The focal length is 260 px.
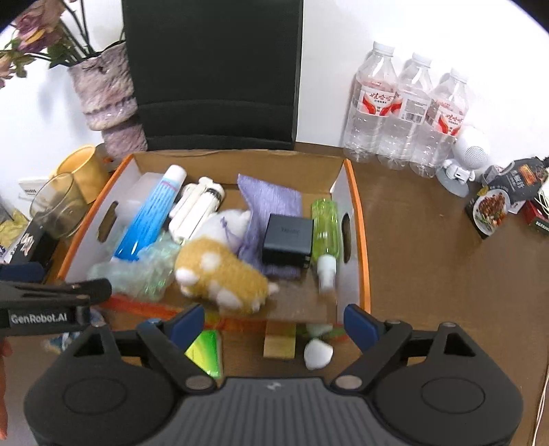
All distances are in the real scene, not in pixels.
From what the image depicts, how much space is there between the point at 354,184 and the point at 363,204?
0.090 meters

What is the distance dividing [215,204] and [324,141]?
0.861 feet

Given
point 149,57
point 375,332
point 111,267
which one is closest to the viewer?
point 375,332

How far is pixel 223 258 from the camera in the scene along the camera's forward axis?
24.6cm

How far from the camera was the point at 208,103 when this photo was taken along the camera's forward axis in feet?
1.019

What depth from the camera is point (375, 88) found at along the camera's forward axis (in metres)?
0.304

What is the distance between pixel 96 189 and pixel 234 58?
12.43 inches

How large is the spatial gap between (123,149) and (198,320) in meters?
0.441

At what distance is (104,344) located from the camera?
6.4cm

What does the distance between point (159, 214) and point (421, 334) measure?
0.292 m

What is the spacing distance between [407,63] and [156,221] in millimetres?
433

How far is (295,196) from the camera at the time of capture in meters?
0.354

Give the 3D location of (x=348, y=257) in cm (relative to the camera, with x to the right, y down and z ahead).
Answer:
(7.8, 1.1, 26.6)

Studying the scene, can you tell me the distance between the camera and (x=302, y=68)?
13.49 inches

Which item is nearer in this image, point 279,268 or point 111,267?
point 111,267

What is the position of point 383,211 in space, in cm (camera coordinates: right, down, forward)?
(16.4, -5.3, 36.0)

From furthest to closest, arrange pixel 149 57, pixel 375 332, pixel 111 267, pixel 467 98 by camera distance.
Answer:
pixel 467 98 > pixel 149 57 > pixel 111 267 > pixel 375 332

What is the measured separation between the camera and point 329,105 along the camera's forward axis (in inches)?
15.56

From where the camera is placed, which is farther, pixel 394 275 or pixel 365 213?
pixel 365 213

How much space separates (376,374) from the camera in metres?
0.058

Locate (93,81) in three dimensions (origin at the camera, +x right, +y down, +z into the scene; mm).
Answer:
(-292, -266, 266)

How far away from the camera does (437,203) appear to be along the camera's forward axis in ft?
1.242
